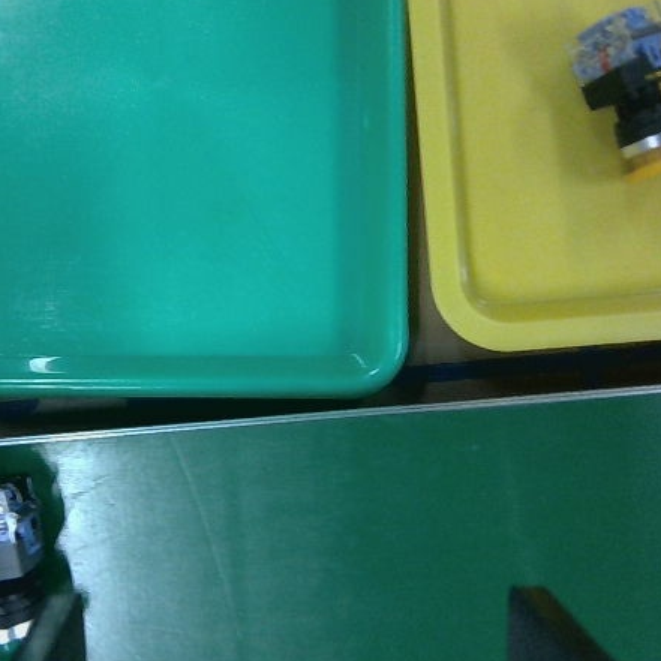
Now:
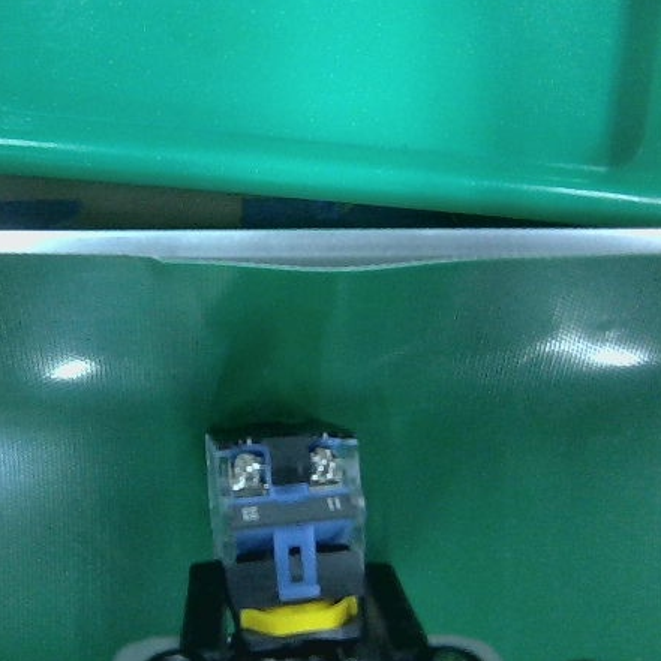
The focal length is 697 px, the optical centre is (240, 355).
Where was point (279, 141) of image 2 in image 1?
[142, 361]
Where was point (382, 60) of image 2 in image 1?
[199, 309]
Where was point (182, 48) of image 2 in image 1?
[87, 313]
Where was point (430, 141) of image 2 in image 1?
[231, 351]
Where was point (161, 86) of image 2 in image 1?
[77, 334]
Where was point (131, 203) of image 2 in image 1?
[66, 399]
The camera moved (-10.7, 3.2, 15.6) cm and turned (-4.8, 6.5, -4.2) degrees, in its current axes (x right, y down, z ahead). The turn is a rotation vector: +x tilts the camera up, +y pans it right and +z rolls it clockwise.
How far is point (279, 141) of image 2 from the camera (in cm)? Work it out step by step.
In image 1: (142, 361)
Lens distortion: small
With the camera's turn undone = (142, 361) rotated by (4.8, -6.5, 4.2) degrees = (61, 292)
Shift in x = 61 − 279 = -218 px
Pixels from centre = 61 − 240 = -179 px
Depth = (focal length × move right − pixels from centre × move ahead) / shift = (697 × (-10.7) − (-179) × 15.6) / (-218) = (-7457.9 − (-2792.4)) / (-218) = -4665.5 / (-218) = 21.4 cm
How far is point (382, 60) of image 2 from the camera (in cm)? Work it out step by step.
In image 1: (199, 309)
Lens distortion: small
With the camera's turn undone = (199, 309) rotated by (4.8, -6.5, 4.2) degrees = (124, 243)
Shift in x = 124 − 382 = -258 px
Pixels from centre = 124 − 240 = -116 px
Depth = (focal length × move right − pixels from centre × move ahead) / shift = (697 × (-10.7) − (-116) × 15.6) / (-258) = (-7457.9 − (-1809.6)) / (-258) = -5648.3 / (-258) = 21.9 cm
